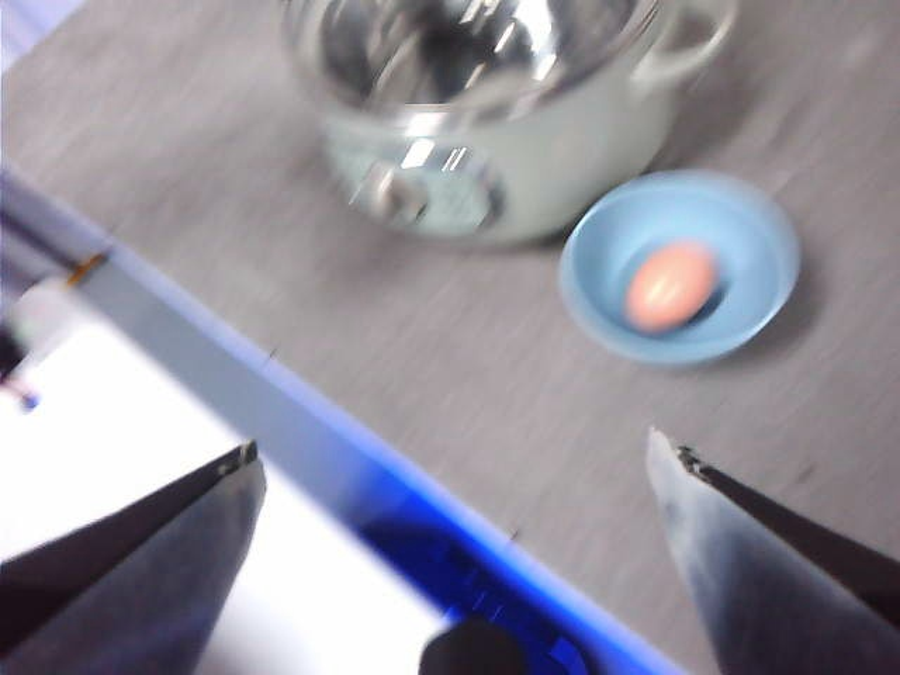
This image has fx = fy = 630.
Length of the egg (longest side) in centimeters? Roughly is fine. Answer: 6 centimetres
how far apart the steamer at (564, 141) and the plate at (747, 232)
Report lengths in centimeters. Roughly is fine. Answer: 12 centimetres
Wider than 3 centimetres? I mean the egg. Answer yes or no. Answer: yes
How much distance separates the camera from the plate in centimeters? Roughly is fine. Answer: 37 centimetres
